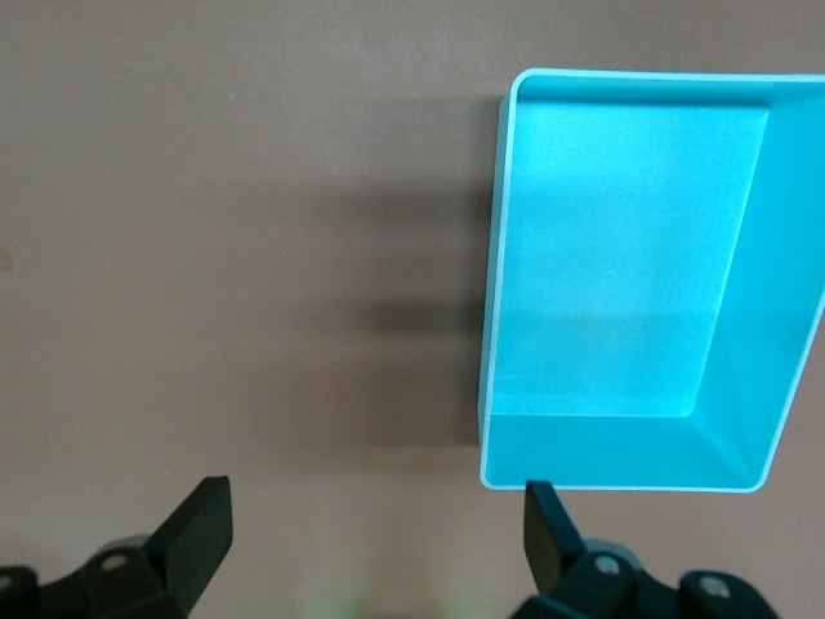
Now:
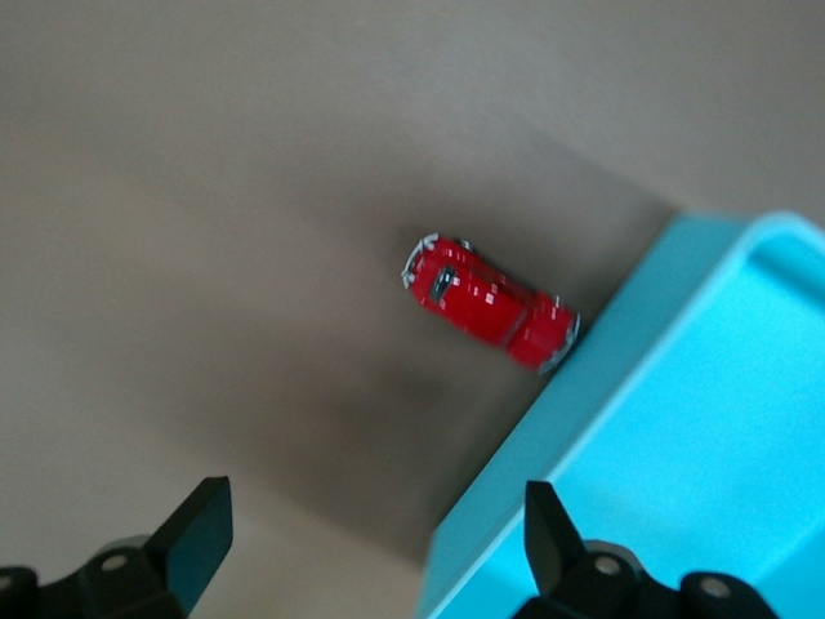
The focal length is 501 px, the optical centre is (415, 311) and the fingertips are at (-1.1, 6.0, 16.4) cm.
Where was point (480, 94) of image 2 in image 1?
[330, 97]
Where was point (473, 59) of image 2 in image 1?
[313, 78]
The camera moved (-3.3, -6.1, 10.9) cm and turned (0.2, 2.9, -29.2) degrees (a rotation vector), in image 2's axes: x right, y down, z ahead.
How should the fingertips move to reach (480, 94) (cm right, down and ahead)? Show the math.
Match in image 1: (330, 97)
Lens distortion: small
Corrected for the turn = (330, 97) rotated by (-0.2, -2.9, 29.2) degrees = (421, 77)
Parallax in x = 421 - 480 = -59 px
Pixels from centre = 421 - 415 = 6 px
Depth = (focal length × move right - pixels from centre × move ahead) / parallax = (501 × (-3.3) - 6 × 10.9) / (-59) = (-1653.3 - 65.4) / (-59) = -1718.7 / (-59) = 29.1 cm
Right of the camera = (x - centre x) × depth / focal length = (480 - 415) × 29.1 / 501 = 3.8 cm
Down from the camera = (y - centre y) × depth / focal length = (94 - 311) × 29.1 / 501 = -12.6 cm
Offset = (right, down, depth) - fingertips = (3.8, -12.6, 29.1) - (-1.1, 6.0, 16.4) = (4.9, -18.6, 12.7) cm
Between the fingers? no
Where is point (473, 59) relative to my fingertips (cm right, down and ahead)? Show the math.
Match in image 1: (313, 78)
Lens distortion: small
Corrected for the turn = (313, 78) rotated by (-0.2, -2.9, 29.2) degrees = (415, 52)
Parallax in x = 415 - 473 = -58 px
Pixels from centre = 415 - 415 = 0 px
Depth = (focal length × move right - pixels from centre × move ahead) / parallax = (501 × (-3.3) - 0 × 10.9) / (-58) = (-1653.3 - 0) / (-58) = -1653.3 / (-58) = 28.5 cm
Right of the camera = (x - centre x) × depth / focal length = (473 - 415) × 28.5 / 501 = 3.3 cm
Down from the camera = (y - centre y) × depth / focal length = (59 - 311) × 28.5 / 501 = -14.3 cm
Offset = (right, down, depth) - fingertips = (3.3, -14.3, 28.5) - (-1.1, 6.0, 16.4) = (4.4, -20.3, 12.1) cm
Between the fingers? no
